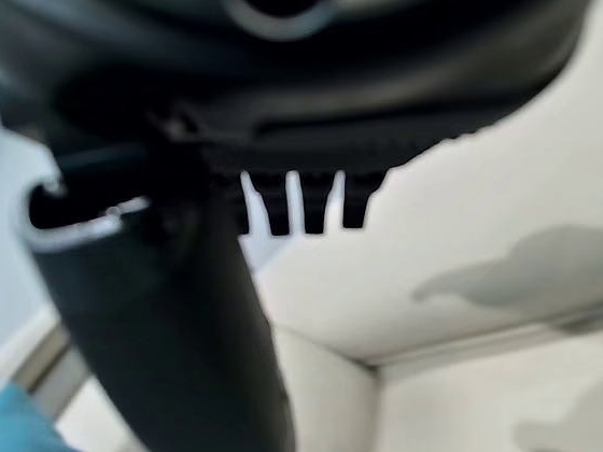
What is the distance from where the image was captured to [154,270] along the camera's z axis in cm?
5.6

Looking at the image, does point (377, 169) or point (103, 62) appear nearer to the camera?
point (103, 62)

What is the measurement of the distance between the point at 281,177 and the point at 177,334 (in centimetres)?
6.5

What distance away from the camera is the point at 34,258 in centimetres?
5.3

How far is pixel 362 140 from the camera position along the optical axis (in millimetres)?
64

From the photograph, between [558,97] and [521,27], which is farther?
[558,97]

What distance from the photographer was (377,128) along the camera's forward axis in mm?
59

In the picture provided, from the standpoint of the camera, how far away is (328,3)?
0.042 m

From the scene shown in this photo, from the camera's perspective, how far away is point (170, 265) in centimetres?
5.7

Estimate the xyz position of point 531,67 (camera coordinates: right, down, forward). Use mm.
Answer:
(36, -25, 50)

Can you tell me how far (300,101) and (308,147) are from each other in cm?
1.5

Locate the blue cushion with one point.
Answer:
[10,443]

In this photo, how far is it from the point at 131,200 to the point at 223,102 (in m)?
0.026

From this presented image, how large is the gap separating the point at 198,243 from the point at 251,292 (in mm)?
21

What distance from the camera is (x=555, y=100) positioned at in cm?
21.8

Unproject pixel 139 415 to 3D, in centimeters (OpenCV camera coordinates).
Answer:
(-3.4, 4.0, 6.8)

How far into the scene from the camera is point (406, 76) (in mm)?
49

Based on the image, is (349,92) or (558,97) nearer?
(349,92)
